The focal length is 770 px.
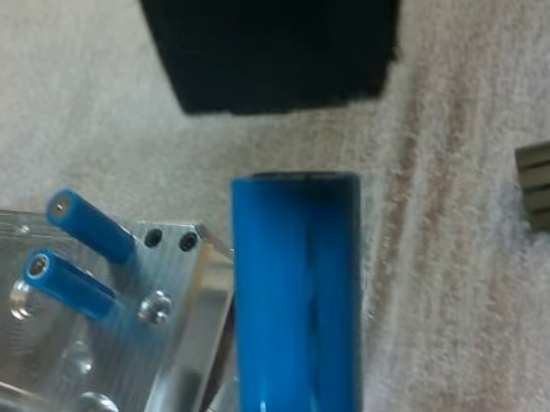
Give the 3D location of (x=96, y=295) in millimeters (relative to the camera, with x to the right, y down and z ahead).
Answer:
(-87, 44, 374)

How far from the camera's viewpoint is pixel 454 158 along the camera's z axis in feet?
1.321

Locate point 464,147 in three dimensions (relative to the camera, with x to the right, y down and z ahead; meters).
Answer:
(0.098, -0.030, 0.403)

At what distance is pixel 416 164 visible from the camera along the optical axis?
411 mm

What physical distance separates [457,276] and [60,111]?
327 millimetres

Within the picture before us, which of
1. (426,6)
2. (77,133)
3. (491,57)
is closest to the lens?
(491,57)

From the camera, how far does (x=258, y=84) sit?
0.079m

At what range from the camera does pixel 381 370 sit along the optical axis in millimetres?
366

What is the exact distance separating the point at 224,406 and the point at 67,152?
0.254m

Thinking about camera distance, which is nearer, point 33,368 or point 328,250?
point 328,250

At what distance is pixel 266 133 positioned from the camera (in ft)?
1.535

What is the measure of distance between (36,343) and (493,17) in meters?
0.301

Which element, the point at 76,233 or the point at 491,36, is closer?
the point at 76,233

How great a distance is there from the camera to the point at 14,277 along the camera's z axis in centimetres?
42.0

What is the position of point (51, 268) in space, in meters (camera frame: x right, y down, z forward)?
(-0.101, 0.028, 0.347)

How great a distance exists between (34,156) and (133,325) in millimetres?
230

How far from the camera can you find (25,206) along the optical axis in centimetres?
53.3

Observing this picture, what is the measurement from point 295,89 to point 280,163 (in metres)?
0.374

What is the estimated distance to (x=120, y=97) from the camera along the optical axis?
0.542m

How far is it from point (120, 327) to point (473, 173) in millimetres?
193

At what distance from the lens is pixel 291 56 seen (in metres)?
0.077

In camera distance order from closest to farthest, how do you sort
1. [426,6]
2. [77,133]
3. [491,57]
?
1. [491,57]
2. [426,6]
3. [77,133]

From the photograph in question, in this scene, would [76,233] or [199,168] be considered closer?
[76,233]
